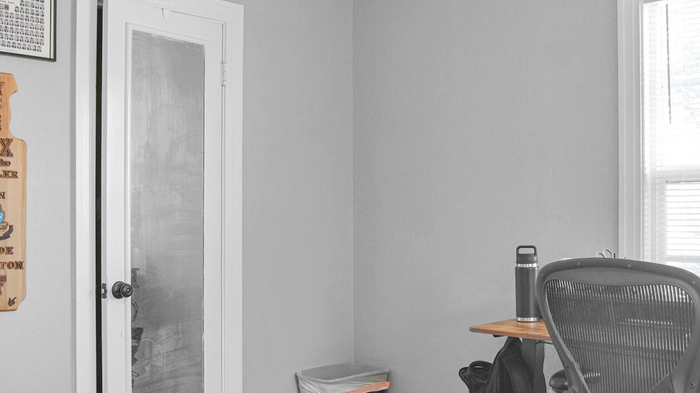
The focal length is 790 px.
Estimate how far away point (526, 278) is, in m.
2.89
